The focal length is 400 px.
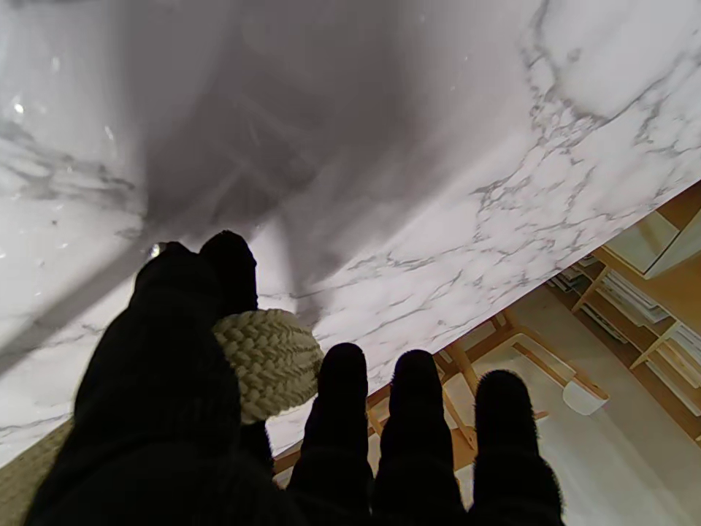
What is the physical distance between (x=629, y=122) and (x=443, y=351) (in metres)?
0.52

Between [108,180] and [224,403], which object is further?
[108,180]

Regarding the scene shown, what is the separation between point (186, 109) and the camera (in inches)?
3.66

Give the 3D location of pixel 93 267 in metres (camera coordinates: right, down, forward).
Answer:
(-0.078, 0.001, 0.117)

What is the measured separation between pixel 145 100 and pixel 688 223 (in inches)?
33.08

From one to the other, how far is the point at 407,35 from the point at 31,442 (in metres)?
0.24

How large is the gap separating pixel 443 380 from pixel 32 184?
25.80 inches

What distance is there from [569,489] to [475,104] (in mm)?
600

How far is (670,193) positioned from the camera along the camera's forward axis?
1.226ft

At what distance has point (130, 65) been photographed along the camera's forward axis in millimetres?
80

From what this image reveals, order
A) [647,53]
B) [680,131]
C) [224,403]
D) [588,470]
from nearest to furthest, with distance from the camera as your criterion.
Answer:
[224,403] → [647,53] → [680,131] → [588,470]

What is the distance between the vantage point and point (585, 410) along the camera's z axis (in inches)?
22.96

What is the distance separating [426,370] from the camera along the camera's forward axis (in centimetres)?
14.9

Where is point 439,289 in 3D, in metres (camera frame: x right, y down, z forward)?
(0.063, 0.020, 0.292)

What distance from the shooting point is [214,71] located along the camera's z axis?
0.09m

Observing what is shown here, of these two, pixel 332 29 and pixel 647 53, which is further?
pixel 647 53

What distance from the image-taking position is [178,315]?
0.07 meters

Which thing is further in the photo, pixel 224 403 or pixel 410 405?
pixel 410 405

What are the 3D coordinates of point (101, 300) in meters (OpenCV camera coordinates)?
(-0.085, 0.013, 0.129)

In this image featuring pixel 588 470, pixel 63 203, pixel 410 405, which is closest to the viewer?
pixel 63 203

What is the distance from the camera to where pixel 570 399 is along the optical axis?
1.955 feet

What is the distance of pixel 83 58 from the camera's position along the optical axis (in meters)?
0.07

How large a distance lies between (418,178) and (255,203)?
6.9cm
